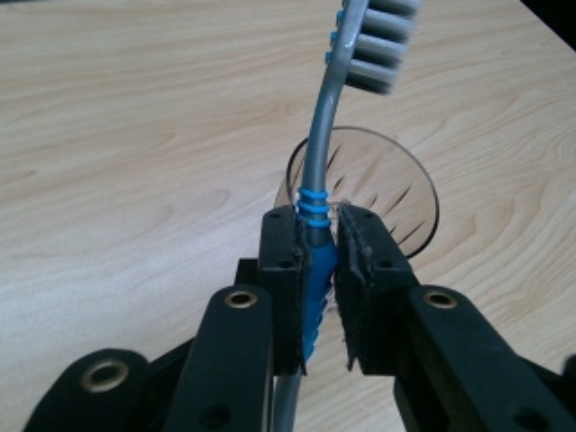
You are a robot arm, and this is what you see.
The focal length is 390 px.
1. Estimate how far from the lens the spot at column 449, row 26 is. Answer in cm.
Maybe 46.8cm.
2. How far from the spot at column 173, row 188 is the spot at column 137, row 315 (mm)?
My estimate is 93mm.
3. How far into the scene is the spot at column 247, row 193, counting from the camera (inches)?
About 11.4in from the camera.
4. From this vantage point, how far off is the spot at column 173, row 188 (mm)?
Around 276mm.
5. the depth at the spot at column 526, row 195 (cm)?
About 35.7cm from the camera.
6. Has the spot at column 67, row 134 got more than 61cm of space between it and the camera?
Nope.
